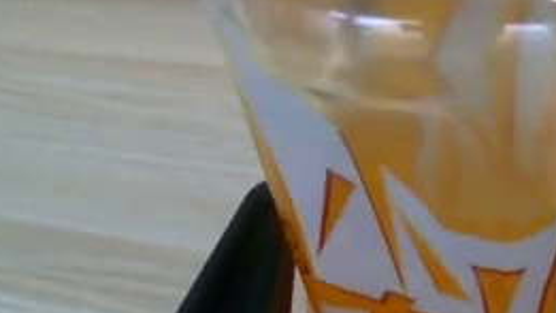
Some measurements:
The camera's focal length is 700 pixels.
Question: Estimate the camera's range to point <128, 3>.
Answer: 49.4 centimetres.

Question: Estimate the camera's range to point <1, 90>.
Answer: 41.6 centimetres.

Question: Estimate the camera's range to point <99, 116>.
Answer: 37.3 centimetres.

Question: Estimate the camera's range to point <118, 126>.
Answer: 36.2 centimetres.

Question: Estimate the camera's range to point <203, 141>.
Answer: 33.8 centimetres.

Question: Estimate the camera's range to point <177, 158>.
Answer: 32.9 centimetres.

